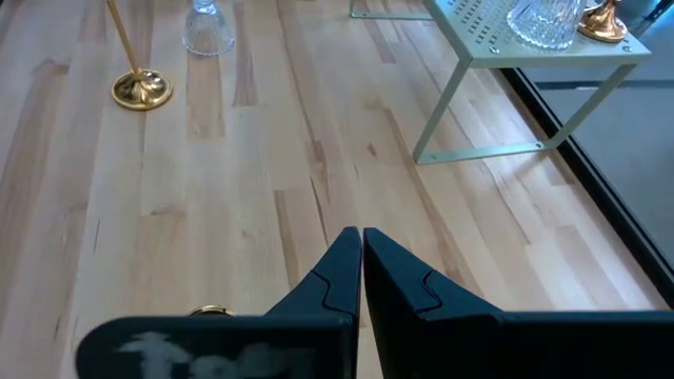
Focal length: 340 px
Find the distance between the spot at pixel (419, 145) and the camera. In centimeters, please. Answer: 41.0 centimeters
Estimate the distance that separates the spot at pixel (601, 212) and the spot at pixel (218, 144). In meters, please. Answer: 0.484 meters
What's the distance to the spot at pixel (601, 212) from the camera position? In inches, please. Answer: 17.1 inches
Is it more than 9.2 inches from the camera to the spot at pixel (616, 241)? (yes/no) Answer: yes
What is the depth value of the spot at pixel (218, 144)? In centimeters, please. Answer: 39.2 centimeters
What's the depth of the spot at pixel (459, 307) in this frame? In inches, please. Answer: 2.4 inches
